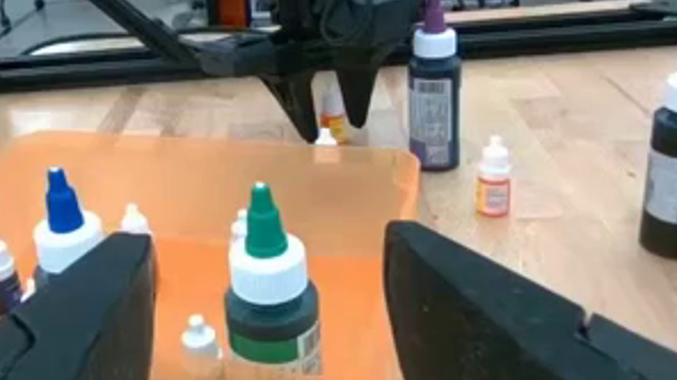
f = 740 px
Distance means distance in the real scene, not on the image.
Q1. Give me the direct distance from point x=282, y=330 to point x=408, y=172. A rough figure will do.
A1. 14 cm

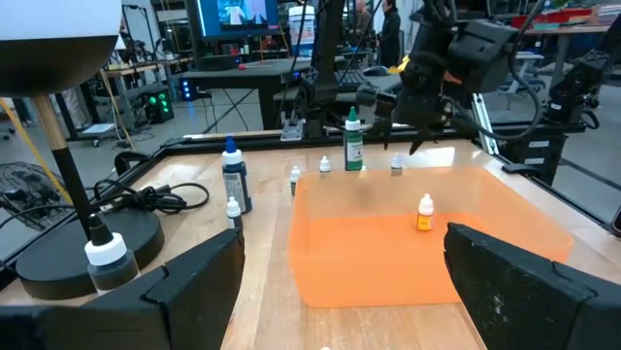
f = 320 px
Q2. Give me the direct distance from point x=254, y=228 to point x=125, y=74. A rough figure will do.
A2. 377 cm

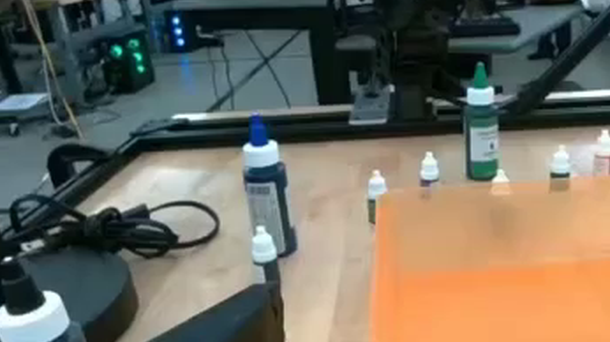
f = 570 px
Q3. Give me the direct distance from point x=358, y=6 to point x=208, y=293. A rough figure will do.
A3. 31 cm

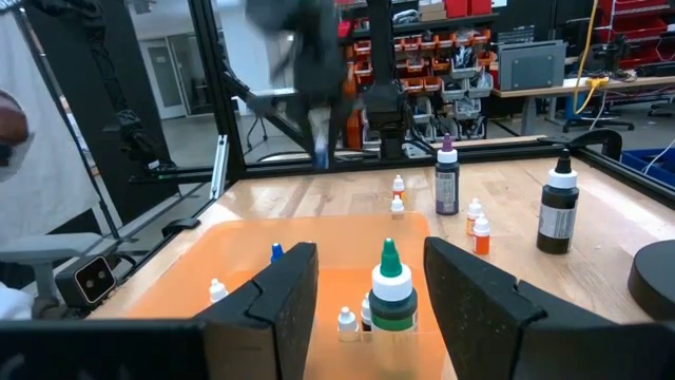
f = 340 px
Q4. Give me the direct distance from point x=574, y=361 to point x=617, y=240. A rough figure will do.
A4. 47 cm

